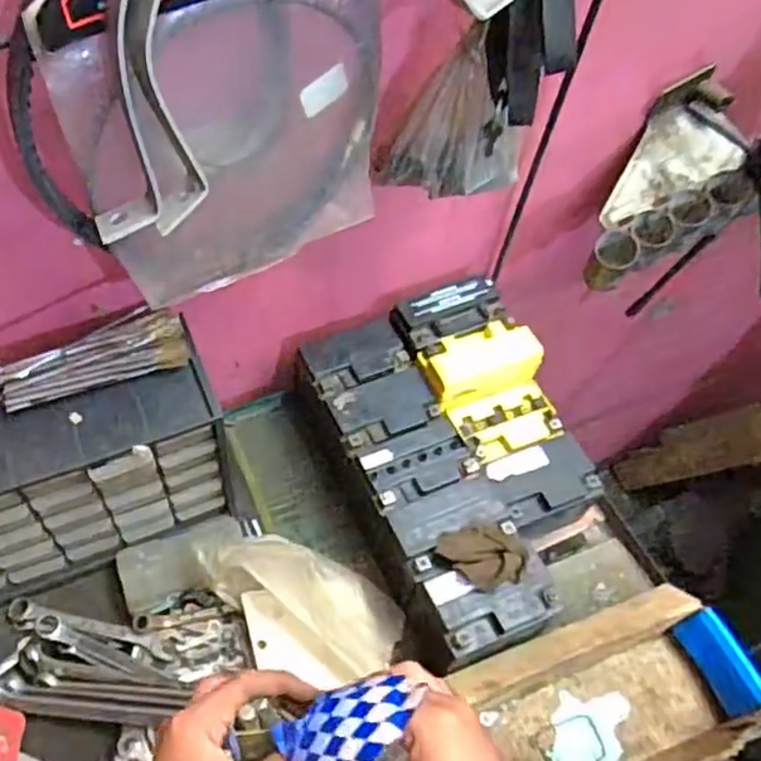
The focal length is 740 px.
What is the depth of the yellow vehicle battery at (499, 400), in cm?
76.5
